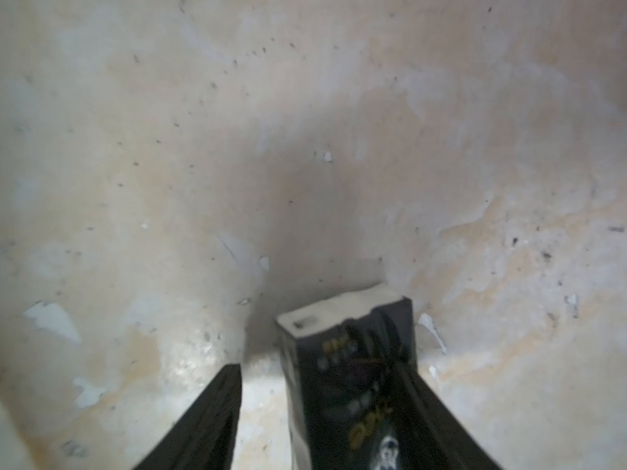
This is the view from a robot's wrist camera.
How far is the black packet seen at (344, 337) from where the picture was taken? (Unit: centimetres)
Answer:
8.2
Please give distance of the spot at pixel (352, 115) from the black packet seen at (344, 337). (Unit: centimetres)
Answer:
7.1
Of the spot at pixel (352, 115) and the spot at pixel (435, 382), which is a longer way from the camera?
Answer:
spot at pixel (435, 382)
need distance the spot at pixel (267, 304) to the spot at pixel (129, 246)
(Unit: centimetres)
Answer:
5.4
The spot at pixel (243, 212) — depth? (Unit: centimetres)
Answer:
9.5
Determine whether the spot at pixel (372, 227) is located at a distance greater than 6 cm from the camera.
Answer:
Yes
